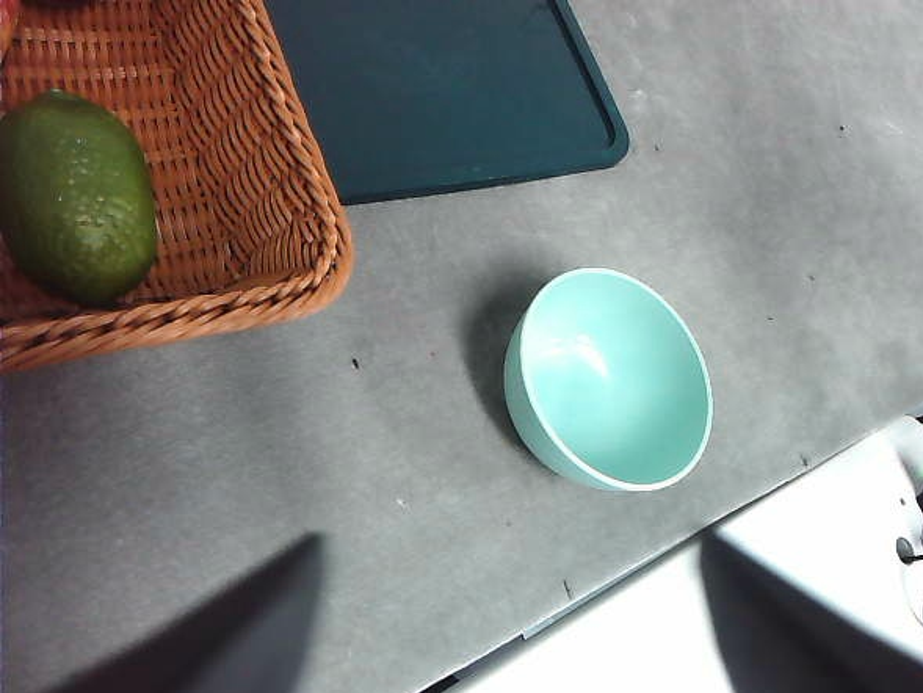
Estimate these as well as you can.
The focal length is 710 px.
Question: How far would the fingers have to move in a straight line to touch the avocado?
Answer: 22.4 cm

Question: The wicker basket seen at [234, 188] — depth?
Answer: 32.7 cm

Question: How far left or right of the fingertips is the teal bowl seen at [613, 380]?
Answer: right by 5.8 cm

Question: The wicker basket: lateral and vertical shift needed to align the TCP?
Answer: left by 12.9 cm / up by 3.7 cm

Question: the depth at the teal bowl?
Answer: 42.3 cm

